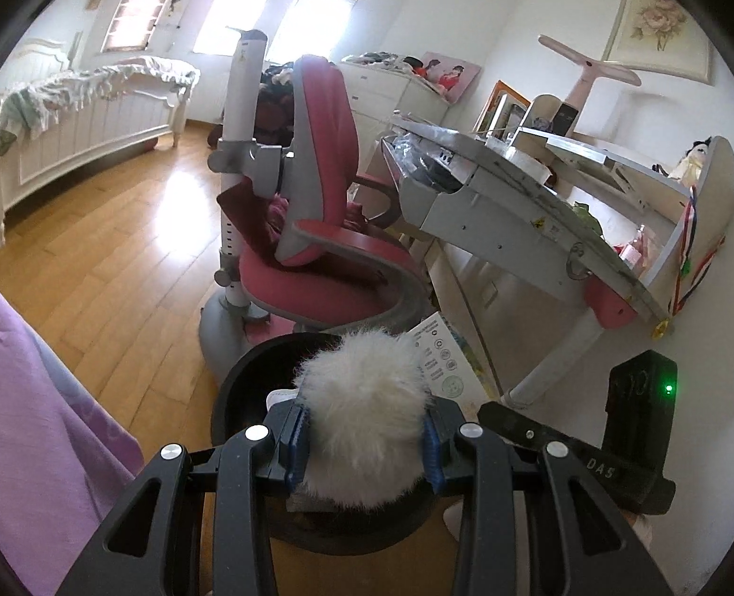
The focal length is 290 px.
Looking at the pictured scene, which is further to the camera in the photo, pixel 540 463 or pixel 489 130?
pixel 489 130

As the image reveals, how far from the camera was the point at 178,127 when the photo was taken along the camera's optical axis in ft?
5.96

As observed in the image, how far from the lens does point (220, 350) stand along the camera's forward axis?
68.8cm

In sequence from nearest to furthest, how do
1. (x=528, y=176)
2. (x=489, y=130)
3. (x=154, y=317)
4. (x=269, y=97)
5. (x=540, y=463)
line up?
(x=540, y=463)
(x=528, y=176)
(x=154, y=317)
(x=489, y=130)
(x=269, y=97)

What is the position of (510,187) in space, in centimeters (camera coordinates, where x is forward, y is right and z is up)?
(25.5, 14.5, 11.2)

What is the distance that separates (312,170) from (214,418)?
1.172 ft

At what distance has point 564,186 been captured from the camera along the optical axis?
0.73 metres

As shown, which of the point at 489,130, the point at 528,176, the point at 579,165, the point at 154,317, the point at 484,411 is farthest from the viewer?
the point at 489,130

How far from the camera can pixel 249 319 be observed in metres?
0.77

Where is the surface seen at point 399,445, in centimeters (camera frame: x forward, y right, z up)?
(8.7, 1.1, -4.9)

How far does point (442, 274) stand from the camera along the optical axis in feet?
4.39

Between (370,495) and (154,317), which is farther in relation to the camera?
(154,317)

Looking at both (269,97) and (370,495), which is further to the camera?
(269,97)

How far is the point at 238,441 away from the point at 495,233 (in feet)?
1.26

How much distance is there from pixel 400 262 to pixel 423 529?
0.74 m

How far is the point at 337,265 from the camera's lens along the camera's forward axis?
1.792ft

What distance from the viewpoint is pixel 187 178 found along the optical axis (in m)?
1.53

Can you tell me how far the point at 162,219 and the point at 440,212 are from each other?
1387mm

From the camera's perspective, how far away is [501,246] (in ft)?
1.23

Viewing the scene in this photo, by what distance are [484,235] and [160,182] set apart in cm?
187.0

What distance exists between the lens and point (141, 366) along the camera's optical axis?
629mm

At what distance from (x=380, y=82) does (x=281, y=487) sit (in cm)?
235.6

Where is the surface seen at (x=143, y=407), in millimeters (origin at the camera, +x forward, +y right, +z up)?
(550, -582, -280)
